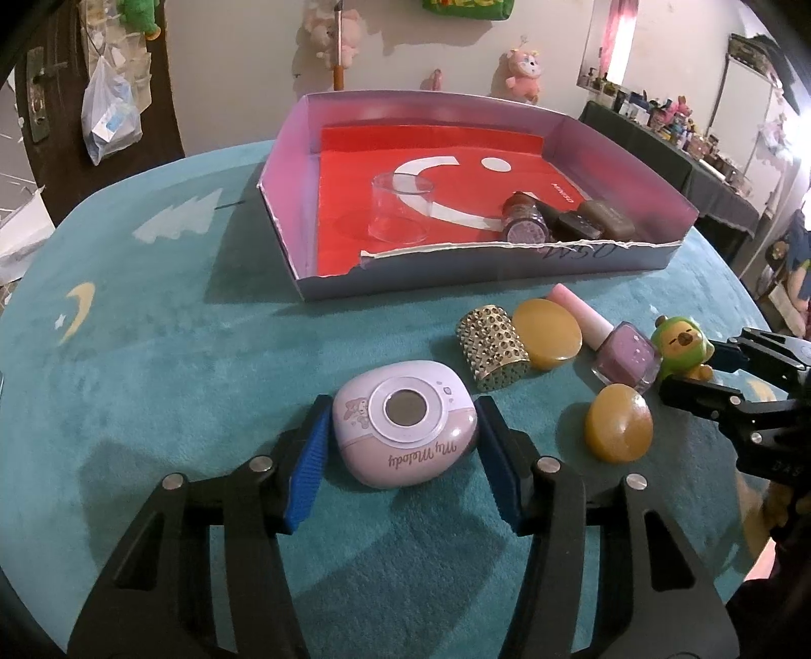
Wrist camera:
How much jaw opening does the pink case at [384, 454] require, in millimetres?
About 49 mm
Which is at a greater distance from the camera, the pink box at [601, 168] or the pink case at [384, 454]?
The pink box
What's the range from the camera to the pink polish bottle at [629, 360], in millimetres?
About 126 mm
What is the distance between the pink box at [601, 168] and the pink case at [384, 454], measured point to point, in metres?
About 0.356 m
